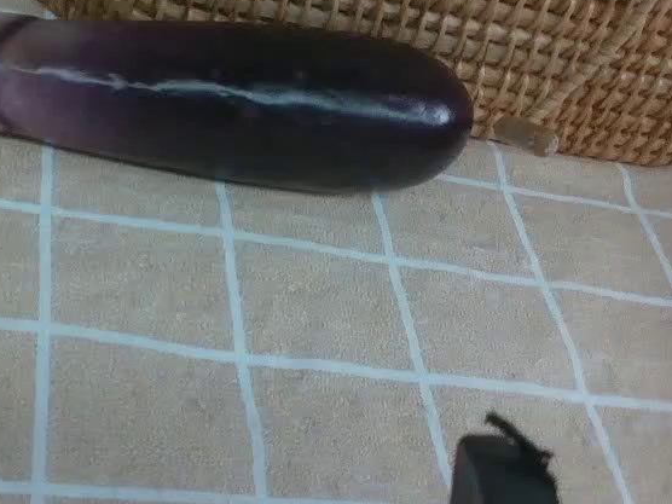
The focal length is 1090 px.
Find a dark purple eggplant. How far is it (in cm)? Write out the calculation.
Position in the image: (284, 106)
Edges: (150, 167), (168, 21)
Apparent size = sqrt((168 - 150)^2 + (167 - 21)^2) = 147 px
Physical size: about 4.0 cm
Depth = focal length * physical size / apparent size = 1090 * 4.0 / 147 = 29.7 cm
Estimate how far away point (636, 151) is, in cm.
37.5
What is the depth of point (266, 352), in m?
0.282
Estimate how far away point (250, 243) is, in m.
0.309
